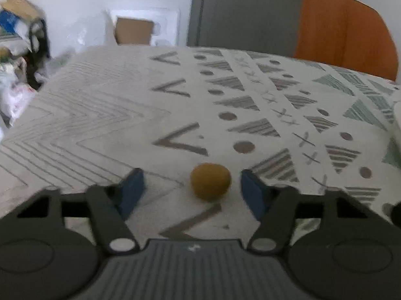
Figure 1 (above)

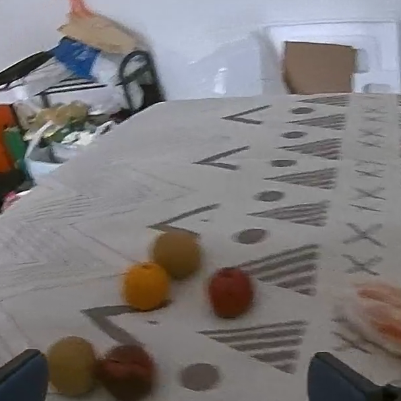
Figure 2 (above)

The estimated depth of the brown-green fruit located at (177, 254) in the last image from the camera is 264 millimeters.
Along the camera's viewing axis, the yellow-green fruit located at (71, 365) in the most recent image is 212 millimeters out.
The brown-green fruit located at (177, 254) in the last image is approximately 29 millimeters in width.
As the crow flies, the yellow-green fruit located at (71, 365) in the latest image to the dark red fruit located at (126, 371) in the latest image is 25 millimeters.
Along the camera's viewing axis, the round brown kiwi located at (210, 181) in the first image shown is 155 millimeters out.
